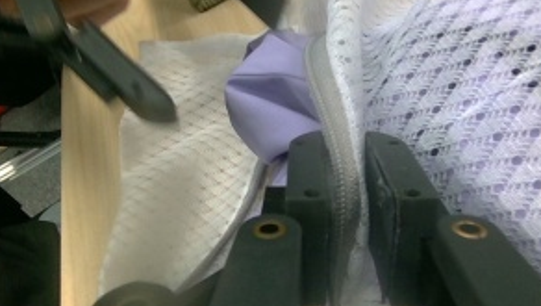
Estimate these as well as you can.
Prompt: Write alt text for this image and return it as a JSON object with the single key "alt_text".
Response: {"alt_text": "Dark gripper fingers at the zipper of a white mesh fabric item with lavender fabric inside, on a light wooden surface"}

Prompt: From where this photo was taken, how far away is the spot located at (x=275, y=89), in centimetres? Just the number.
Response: 13.7

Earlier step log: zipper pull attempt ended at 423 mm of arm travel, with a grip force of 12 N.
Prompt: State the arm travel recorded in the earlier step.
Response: The arm travel recorded in the earlier step was 423 mm.

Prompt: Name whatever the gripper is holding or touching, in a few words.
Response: the zippered edge of a white mesh fabric item

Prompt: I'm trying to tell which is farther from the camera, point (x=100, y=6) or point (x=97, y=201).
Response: point (x=97, y=201)

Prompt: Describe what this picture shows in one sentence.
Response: A close-up view shows dark gripper fingers on either side of the zippered edge of a white mesh item with smooth lavender fabric showing at its opening, while another dark, blurry tool is visible at the upper left above a light wooden surface.

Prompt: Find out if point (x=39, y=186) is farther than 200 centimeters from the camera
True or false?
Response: false

